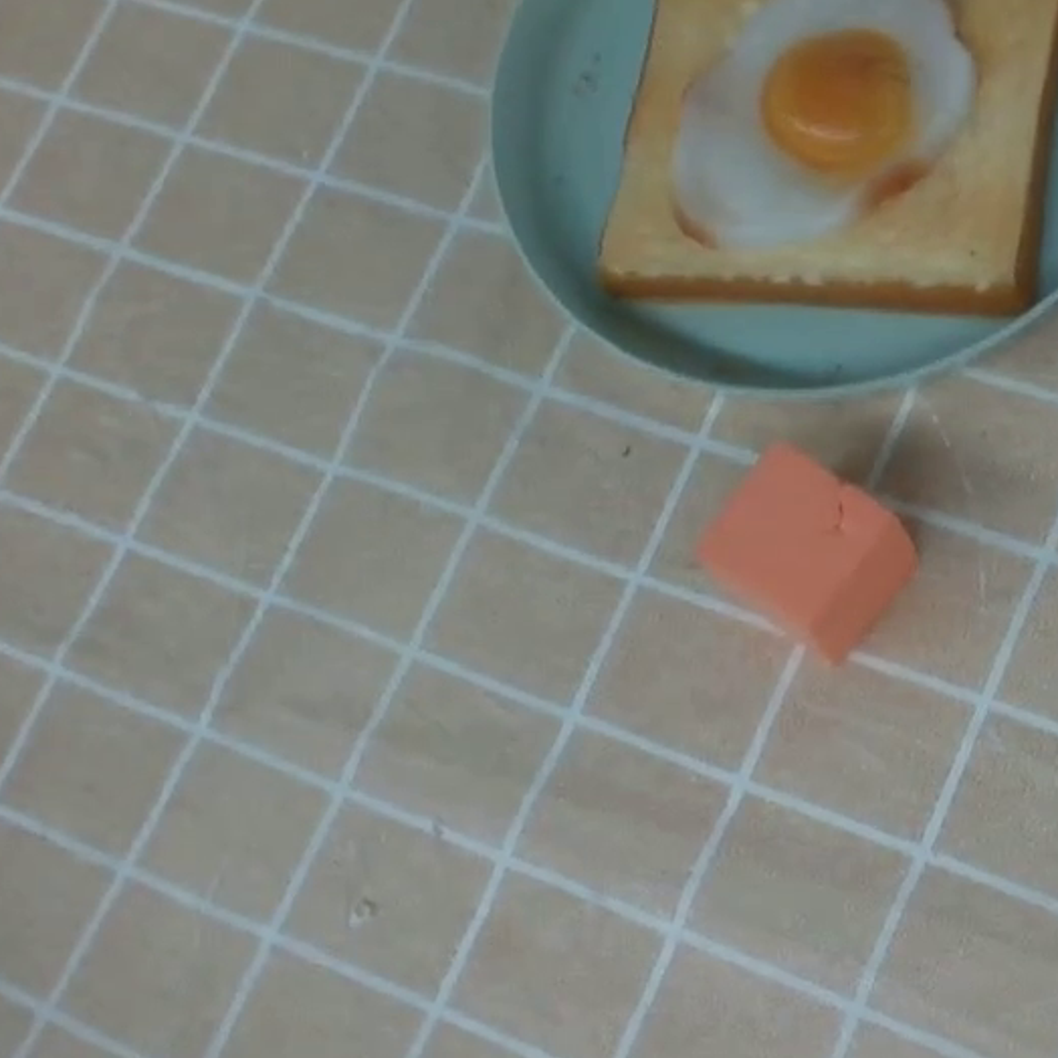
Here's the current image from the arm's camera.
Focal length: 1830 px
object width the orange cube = 4.6 centimetres.
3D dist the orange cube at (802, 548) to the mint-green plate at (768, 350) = 7.6 centimetres.
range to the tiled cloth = 44.7 centimetres.
